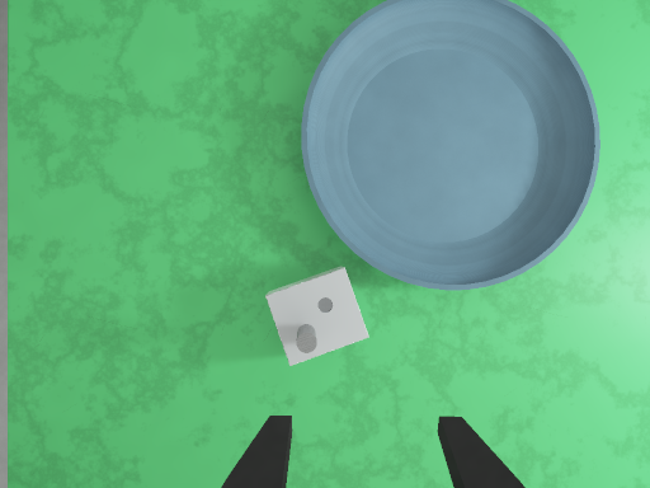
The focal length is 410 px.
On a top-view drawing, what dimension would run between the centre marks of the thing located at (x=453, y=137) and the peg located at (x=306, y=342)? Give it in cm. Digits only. 19
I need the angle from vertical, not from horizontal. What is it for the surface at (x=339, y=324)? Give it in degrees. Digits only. 90
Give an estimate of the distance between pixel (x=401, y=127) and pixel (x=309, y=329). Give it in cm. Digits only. 18
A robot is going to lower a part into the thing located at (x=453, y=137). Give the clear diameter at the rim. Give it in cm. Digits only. 23
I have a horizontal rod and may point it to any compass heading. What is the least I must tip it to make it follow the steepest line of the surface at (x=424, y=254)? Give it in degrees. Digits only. 24
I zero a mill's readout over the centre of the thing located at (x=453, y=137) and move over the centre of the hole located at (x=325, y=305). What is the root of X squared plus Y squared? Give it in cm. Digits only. 16
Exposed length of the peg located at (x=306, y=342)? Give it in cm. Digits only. 3
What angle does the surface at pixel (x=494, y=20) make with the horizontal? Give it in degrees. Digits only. 35
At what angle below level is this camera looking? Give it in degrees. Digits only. 87
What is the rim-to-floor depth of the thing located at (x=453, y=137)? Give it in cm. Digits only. 2
